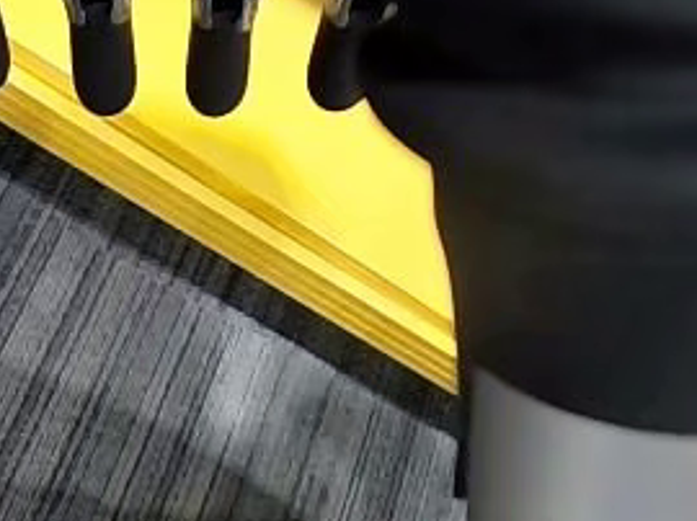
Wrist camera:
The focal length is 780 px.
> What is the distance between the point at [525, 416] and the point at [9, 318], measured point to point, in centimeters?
About 48.2 cm
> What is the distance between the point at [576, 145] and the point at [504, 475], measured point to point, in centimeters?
About 5.8 cm
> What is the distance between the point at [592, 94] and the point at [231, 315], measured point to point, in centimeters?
About 54.1 cm
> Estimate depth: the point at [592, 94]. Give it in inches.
About 3.0 in
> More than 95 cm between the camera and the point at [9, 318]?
Nope
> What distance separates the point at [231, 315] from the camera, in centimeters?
About 60.2 cm
